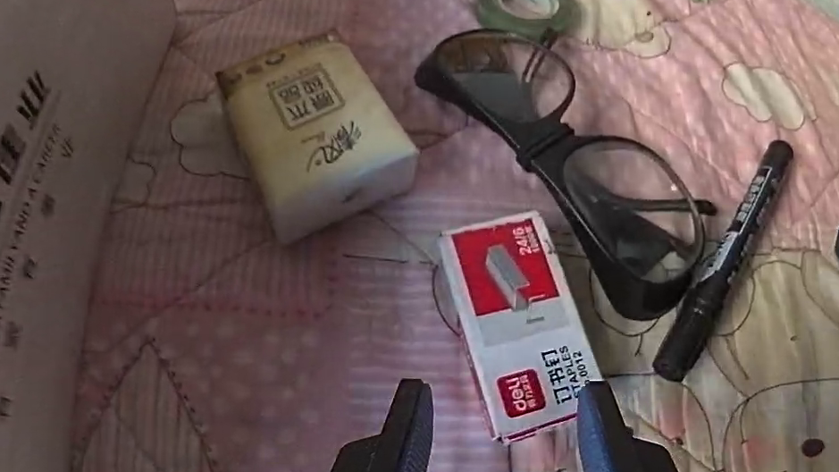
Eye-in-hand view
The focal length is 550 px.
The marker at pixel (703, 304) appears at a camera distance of 19.3 centimeters.
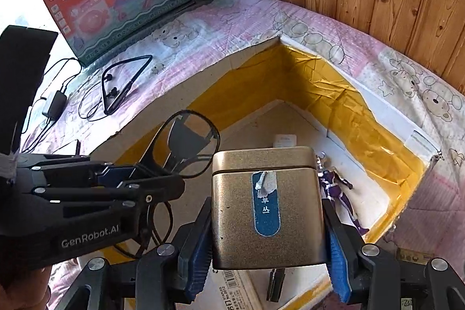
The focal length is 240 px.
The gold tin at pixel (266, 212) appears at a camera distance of 9.2 centimeters.
